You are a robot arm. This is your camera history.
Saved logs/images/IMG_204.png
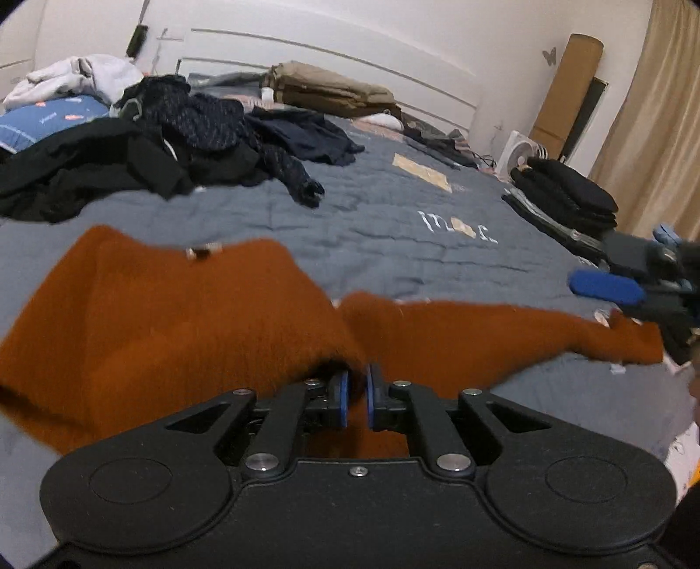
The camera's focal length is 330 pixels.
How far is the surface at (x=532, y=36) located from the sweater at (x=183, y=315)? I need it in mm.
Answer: Estimated: 2457 millimeters.
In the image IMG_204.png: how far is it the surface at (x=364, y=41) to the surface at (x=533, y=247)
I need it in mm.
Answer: About 1383 millimeters apart.
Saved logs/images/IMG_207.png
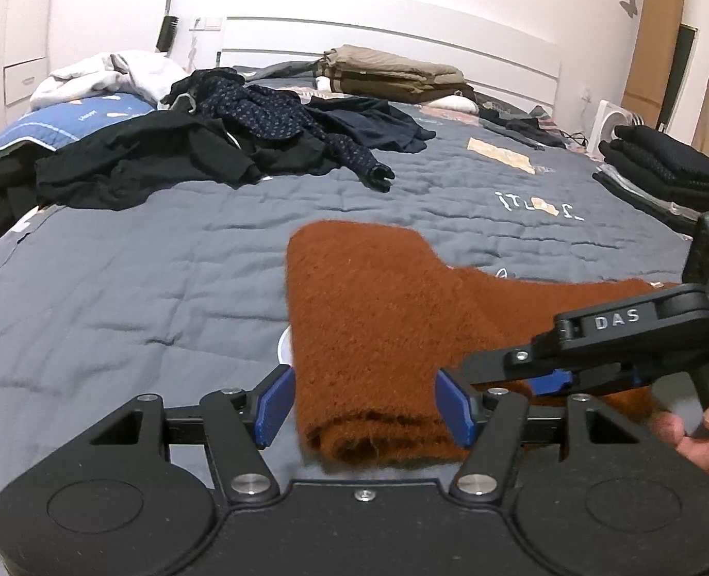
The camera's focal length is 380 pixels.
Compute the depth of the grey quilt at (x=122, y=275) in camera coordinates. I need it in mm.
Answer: Depth: 303 millimeters.
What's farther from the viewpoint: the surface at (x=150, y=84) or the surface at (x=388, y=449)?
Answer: The surface at (x=150, y=84) is further away.
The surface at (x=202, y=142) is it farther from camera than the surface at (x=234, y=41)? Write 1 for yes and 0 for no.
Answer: 0
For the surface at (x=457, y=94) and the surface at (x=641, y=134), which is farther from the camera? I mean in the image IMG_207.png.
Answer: It's the surface at (x=457, y=94).
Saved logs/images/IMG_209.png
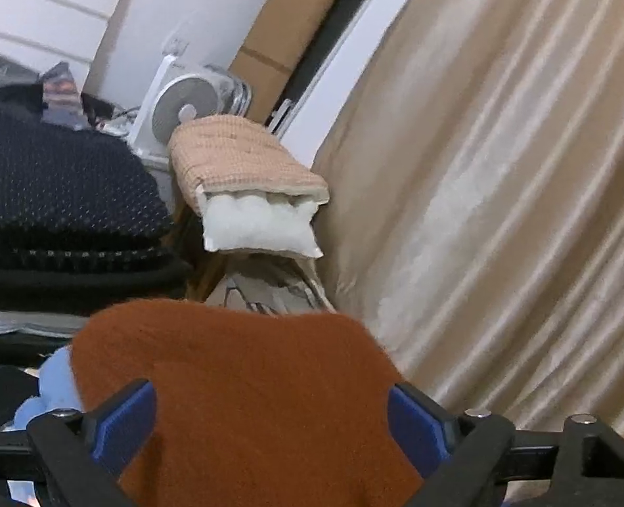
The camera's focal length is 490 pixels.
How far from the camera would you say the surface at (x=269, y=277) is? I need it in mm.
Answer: About 1393 millimeters.
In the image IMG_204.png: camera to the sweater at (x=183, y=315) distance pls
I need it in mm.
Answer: It's roughly 182 millimeters from the lens.
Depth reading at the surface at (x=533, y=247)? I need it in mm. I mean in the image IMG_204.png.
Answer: Maybe 711 millimeters.
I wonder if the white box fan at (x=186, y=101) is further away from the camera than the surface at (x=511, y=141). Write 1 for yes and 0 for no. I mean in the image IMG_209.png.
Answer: 1
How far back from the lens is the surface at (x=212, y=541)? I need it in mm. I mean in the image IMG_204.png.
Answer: Depth: 37 millimeters.
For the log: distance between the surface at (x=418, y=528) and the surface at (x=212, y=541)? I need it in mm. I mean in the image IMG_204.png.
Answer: Roughly 34 millimeters in a straight line.
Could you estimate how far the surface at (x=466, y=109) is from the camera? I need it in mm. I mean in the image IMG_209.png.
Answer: Its depth is about 1055 millimeters.
